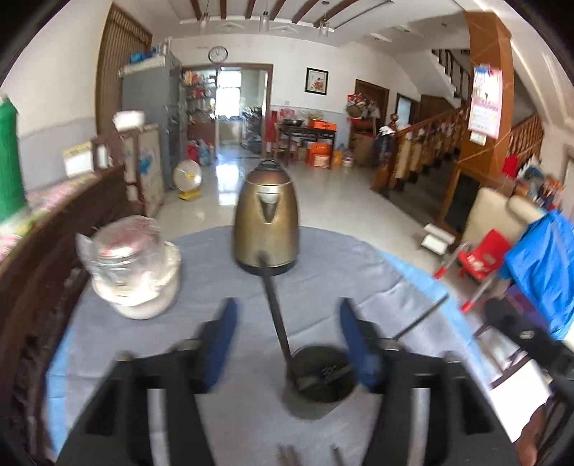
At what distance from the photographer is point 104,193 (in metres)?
0.474

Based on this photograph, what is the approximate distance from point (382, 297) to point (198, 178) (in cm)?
229.6

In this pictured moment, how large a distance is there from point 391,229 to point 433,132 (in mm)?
1976

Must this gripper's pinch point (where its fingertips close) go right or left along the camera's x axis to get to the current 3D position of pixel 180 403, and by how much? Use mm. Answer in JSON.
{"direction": "left", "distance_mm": 31}

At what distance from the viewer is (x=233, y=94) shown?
3507 millimetres

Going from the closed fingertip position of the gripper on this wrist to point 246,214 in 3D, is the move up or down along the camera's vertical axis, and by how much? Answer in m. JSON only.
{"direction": "up", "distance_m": 0.091}

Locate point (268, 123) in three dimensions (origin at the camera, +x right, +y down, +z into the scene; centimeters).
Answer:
(-34.6, -234.3, 376.3)

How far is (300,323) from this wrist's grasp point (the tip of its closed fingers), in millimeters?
259

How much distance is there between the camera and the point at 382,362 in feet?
0.219

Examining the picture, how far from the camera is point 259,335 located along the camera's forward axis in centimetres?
34.1

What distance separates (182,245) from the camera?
52.6cm

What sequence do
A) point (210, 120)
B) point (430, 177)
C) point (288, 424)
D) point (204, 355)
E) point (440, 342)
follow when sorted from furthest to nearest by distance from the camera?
point (210, 120) > point (430, 177) > point (440, 342) > point (288, 424) > point (204, 355)

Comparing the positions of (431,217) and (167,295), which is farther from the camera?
(431,217)

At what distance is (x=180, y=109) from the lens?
101.48 inches

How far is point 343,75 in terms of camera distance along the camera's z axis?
3.429m

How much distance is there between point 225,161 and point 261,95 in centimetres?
156.2

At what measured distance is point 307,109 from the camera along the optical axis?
12.341 feet

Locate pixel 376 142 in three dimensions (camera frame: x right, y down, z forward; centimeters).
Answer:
(122.6, -140.4, 259.0)

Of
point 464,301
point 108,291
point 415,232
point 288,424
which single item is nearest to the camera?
point 288,424

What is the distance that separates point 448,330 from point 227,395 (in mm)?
418

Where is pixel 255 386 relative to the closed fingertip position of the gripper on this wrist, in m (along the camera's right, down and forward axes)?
(-0.044, 0.165, 0.133)

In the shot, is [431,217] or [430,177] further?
[430,177]

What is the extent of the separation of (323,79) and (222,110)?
2.114m

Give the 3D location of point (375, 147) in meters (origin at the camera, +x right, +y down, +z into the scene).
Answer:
(1.247, -1.369, 2.669)

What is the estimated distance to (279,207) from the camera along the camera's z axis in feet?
1.290

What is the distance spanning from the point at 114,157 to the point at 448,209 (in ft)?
9.366

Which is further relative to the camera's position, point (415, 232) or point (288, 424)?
point (415, 232)
